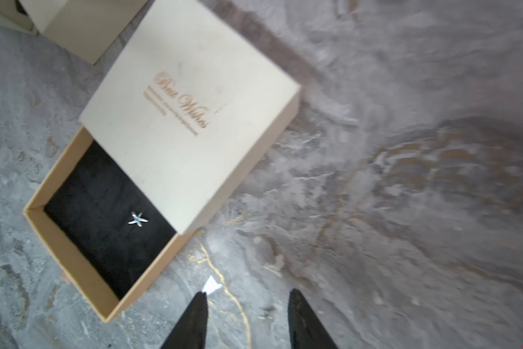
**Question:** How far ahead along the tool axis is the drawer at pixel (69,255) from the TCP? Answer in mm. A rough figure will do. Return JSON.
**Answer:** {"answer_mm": 46}

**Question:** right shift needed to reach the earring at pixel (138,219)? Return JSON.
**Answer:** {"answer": false}

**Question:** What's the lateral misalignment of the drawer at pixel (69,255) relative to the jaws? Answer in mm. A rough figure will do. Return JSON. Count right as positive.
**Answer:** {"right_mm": -127}

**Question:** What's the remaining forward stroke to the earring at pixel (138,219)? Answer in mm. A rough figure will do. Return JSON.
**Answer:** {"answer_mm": 53}

